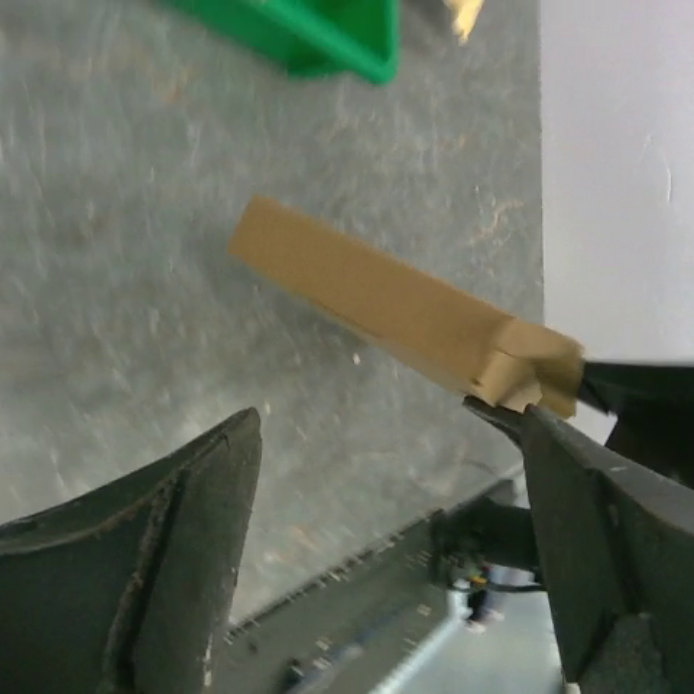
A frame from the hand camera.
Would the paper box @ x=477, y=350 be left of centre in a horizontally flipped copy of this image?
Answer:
yes
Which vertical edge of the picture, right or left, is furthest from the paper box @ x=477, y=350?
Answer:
left
